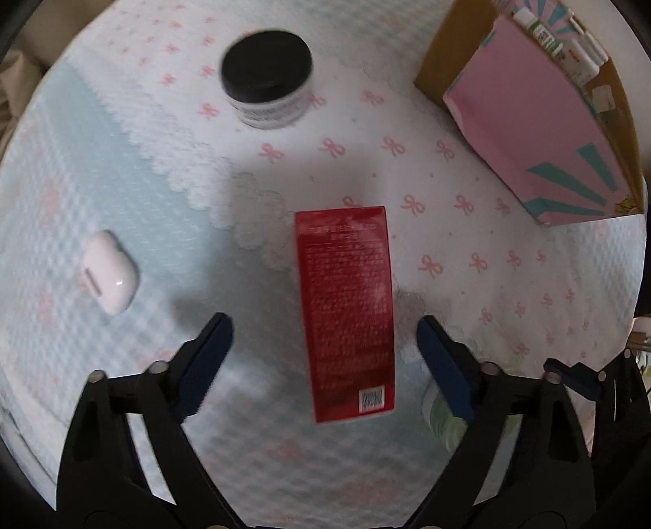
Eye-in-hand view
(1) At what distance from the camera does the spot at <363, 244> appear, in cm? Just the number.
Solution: 10.2
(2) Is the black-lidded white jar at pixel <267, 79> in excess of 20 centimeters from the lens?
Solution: nope
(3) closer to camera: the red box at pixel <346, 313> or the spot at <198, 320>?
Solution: red box at pixel <346, 313>
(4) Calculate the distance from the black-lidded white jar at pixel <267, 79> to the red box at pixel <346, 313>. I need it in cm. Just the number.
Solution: 12.7
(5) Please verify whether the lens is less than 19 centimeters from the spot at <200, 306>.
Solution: yep
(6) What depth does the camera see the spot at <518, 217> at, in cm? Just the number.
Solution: 15.3
